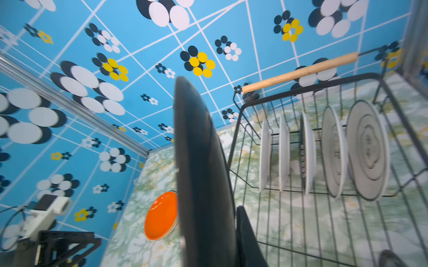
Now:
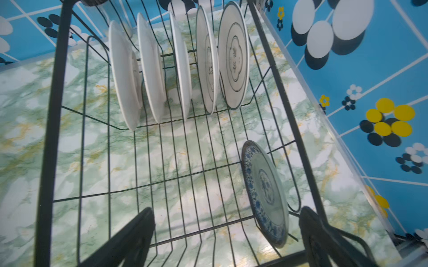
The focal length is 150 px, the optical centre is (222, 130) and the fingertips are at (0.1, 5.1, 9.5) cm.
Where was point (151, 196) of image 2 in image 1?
[266, 256]
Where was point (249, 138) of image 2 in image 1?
[392, 245]
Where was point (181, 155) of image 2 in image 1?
[296, 227]
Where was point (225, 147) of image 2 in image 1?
[351, 240]
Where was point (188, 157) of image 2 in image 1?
[303, 233]
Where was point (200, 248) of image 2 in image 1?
out of view
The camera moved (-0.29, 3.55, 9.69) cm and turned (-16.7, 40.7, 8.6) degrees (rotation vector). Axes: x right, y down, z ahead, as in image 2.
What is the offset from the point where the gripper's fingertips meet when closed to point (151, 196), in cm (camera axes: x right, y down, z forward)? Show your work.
Match in image 1: (266, 256)
Lens distortion: small, but non-square pixels can throw off triangulation
Depth ≈ 30.7 cm
Right of the camera ≈ -14.5 cm
Down from the camera ≈ 12.7 cm
Offset = (right, down, depth) − fingertips = (-14.5, 12.7, 30.7) − (0.1, 5.1, 9.5) = (-14.6, 7.6, 21.2) cm
Between the fingers? no
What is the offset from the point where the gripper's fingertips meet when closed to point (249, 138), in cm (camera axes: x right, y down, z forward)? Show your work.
Match in image 1: (392, 245)
Lens distortion: small, but non-square pixels can throw off triangulation
Depth ≈ 35.1 cm
Right of the camera = (x − centre x) × depth ÷ focal length = (249 − 222) × 35.1 ÷ 150 = 6.3 cm
Down from the camera = (y − centre y) × depth ÷ focal length = (138 − 130) × 35.1 ÷ 150 = 1.9 cm
Offset = (right, down, depth) − fingertips = (6.3, 1.9, 35.1) − (0.1, 5.1, 9.5) = (6.2, -3.2, 25.6) cm
Between the fingers? no
